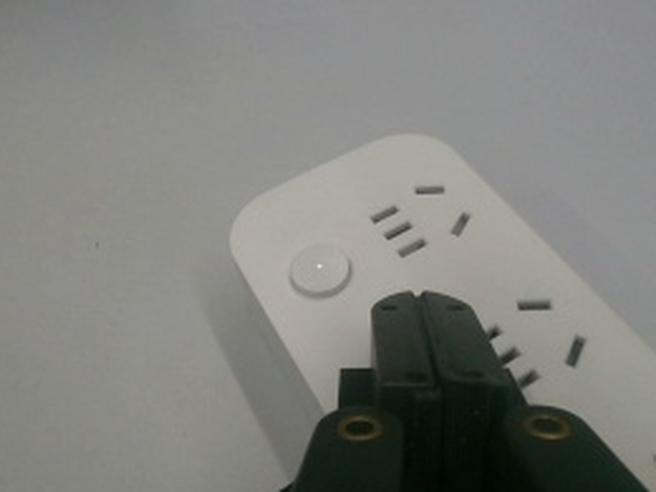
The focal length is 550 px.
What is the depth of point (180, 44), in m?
0.240
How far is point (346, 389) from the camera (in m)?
0.086
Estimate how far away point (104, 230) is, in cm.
18.7
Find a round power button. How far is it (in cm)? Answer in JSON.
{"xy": [319, 271], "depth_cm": 13.5}
